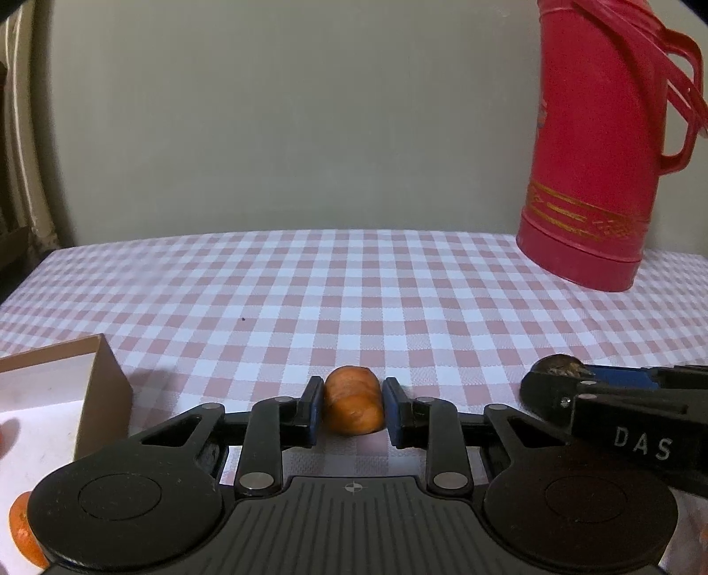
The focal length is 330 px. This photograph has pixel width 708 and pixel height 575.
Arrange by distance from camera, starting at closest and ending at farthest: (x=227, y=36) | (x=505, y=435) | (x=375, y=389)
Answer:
(x=505, y=435) < (x=375, y=389) < (x=227, y=36)

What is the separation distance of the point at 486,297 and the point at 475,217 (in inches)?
6.73

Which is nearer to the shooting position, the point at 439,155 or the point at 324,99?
the point at 324,99

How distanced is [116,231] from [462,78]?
52.7 cm

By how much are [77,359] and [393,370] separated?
18.8 centimetres

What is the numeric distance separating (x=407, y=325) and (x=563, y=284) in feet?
0.557

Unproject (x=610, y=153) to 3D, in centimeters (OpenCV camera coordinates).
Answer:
(22.0, -12.9, 19.6)

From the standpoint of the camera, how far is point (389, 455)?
0.465ft

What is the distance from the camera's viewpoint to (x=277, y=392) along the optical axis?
0.175 m

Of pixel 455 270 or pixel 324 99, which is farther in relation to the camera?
pixel 324 99

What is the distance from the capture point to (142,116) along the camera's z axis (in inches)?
12.57

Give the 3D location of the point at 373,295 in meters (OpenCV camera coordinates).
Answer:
(0.016, -0.007, 0.254)

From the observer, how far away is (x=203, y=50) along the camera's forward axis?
277 millimetres

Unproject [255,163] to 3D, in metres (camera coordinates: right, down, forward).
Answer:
(-0.118, -0.169, 0.360)

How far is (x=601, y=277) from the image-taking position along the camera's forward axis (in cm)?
24.9

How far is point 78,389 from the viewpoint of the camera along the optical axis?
0.475 feet

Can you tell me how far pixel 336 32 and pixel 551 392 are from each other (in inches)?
15.00

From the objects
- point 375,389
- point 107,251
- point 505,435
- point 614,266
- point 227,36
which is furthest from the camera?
point 107,251

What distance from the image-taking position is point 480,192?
0.362 metres

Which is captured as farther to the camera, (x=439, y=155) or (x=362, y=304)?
(x=439, y=155)

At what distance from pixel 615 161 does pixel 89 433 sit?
1.293 feet

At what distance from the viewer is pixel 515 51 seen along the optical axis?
0.851 ft

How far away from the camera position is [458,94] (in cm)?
30.1
